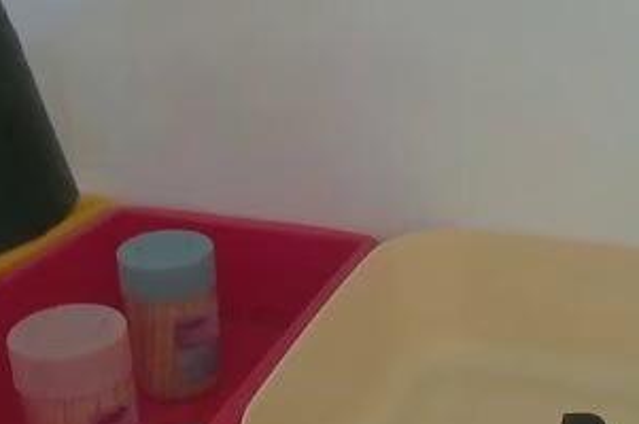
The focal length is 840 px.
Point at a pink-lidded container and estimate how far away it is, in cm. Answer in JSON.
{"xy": [71, 348], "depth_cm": 34.0}
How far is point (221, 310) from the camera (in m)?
0.514
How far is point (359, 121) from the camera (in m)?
0.474
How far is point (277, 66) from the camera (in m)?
0.477
